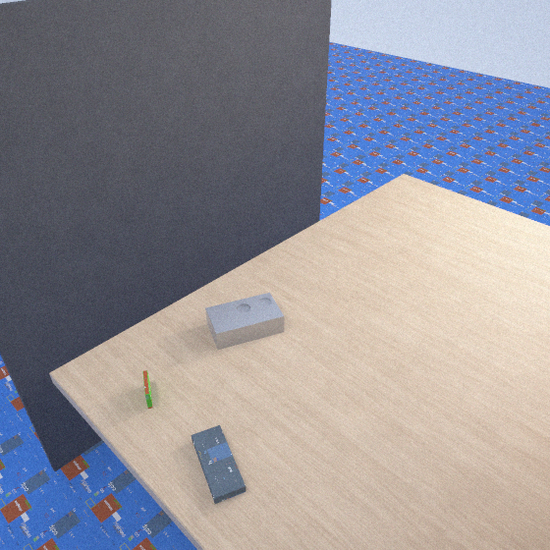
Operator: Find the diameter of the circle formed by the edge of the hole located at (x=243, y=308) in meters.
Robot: 0.029 metres
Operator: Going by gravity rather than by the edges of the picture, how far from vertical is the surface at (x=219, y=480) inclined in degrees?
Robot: 90 degrees
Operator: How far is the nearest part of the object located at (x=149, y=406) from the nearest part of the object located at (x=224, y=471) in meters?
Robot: 0.100 metres
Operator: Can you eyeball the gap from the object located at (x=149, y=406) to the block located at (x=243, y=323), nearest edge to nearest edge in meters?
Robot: 0.143 metres
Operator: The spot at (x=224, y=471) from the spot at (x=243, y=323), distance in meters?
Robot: 0.302 metres
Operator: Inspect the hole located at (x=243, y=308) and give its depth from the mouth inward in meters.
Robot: 0.006 metres
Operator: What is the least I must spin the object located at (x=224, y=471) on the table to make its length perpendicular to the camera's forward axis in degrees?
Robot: 66 degrees
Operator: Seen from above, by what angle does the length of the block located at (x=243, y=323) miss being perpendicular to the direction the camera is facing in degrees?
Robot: 21 degrees
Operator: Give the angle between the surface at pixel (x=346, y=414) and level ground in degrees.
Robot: 0 degrees
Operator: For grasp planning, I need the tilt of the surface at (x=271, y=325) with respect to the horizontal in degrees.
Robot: 89 degrees
